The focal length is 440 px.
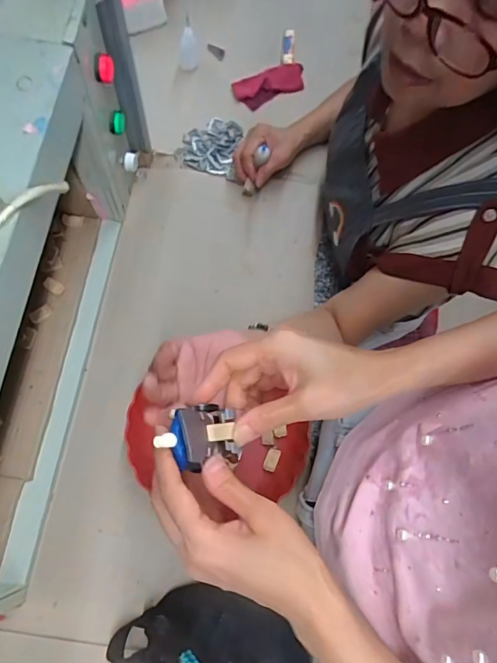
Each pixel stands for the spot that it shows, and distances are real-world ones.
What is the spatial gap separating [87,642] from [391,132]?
2.437ft

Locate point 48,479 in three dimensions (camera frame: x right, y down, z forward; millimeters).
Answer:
(-282, 210, 583)

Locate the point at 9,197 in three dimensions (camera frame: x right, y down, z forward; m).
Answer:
(-0.227, -0.123, 0.427)

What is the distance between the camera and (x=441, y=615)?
0.862 feet

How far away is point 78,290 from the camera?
682 millimetres

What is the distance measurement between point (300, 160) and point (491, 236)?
1.384 ft

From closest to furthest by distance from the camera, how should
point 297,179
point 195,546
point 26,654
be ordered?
1. point 195,546
2. point 26,654
3. point 297,179

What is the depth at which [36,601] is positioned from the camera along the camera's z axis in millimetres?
527

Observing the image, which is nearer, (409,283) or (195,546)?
(195,546)

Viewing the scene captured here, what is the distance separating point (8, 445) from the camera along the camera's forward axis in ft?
1.942

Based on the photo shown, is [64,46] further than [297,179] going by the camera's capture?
No

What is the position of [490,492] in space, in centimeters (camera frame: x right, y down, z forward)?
(14.1, 9.5, 25.1)

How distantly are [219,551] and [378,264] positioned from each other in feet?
1.406

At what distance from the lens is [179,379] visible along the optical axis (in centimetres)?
43.1

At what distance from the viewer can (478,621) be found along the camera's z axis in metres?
0.230

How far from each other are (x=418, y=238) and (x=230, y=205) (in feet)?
1.177

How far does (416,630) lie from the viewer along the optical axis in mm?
282

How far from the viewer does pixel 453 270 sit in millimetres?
502

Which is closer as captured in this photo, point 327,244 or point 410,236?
point 410,236

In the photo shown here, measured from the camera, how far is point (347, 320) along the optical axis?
613 mm

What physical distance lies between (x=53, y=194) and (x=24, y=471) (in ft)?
1.217

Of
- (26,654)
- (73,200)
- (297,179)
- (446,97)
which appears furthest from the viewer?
(297,179)

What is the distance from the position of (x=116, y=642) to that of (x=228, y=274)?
1.815ft
